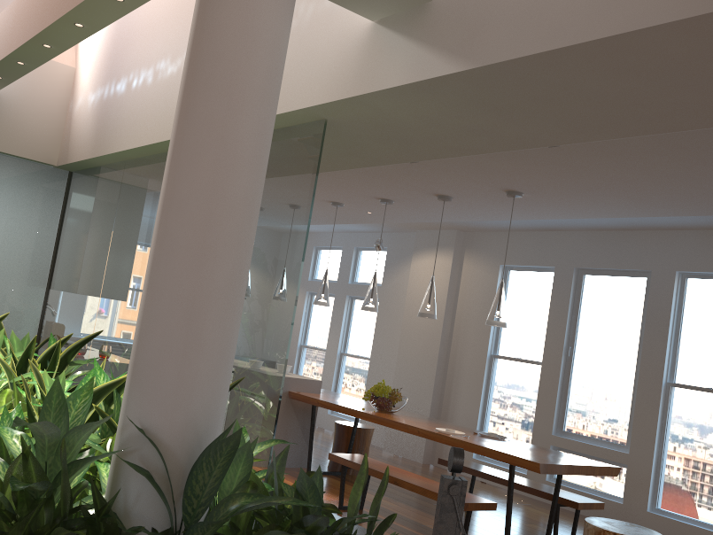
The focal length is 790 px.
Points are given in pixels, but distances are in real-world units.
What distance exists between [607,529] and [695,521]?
234 centimetres

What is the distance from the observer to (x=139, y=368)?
2398 mm

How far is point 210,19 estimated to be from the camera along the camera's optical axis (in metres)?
2.47

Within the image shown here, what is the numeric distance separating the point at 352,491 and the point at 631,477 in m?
5.01

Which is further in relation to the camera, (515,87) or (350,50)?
(350,50)

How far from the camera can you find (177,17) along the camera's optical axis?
4.82m

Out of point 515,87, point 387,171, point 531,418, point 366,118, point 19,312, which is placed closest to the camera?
point 515,87

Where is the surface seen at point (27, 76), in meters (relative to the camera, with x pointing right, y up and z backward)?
(-2.59, 1.50, -6.10)

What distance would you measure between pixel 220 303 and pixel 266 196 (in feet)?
5.05

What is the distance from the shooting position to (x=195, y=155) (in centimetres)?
242

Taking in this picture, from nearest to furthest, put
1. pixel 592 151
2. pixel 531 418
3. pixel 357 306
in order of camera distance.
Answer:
pixel 592 151, pixel 531 418, pixel 357 306

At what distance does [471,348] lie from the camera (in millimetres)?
8845

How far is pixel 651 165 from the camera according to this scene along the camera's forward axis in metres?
4.50

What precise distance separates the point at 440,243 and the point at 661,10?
23.7 ft

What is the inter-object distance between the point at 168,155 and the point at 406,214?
5146 millimetres

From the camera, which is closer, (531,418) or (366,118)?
(366,118)

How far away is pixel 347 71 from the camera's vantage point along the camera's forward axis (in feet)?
10.7

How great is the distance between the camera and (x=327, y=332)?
1117 centimetres

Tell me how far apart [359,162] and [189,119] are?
6.66 ft

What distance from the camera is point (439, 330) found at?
911 cm

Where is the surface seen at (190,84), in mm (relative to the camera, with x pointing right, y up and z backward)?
(-527, 582, -2477)

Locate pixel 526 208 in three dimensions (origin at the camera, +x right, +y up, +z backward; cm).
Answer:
(136, 47, -632)

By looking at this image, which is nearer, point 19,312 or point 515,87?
point 515,87
